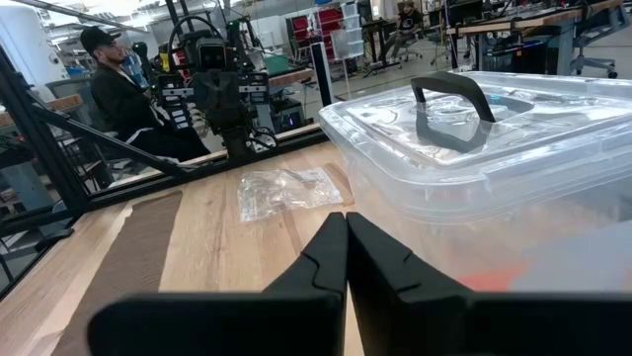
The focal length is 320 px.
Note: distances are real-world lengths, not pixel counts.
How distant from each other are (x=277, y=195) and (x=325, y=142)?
0.259m

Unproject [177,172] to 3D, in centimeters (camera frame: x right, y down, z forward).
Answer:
(-30.6, -0.8, 70.9)

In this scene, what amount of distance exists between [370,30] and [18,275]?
5287 mm

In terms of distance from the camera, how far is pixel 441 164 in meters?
0.171

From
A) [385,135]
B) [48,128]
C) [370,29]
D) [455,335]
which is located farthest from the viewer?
[370,29]

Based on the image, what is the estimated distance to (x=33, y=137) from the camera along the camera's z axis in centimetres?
61.4

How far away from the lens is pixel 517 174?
0.154m

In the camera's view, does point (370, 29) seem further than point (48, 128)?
Yes

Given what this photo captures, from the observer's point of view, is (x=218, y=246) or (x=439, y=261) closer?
(x=439, y=261)

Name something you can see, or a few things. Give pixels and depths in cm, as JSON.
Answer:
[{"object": "person", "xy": [123, 94], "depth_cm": 214.1}, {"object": "dark handle", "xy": [457, 83], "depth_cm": 22.8}]

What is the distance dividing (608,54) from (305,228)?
4.307 m

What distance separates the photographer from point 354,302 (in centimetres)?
9.2

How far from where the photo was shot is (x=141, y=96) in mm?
2202

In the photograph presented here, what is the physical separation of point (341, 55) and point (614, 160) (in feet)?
13.238

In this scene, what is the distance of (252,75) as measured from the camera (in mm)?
558

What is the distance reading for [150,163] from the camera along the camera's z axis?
69.4cm

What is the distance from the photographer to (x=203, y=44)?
52.9cm

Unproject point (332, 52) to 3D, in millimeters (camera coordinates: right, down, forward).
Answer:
(212, -1511, 3923)
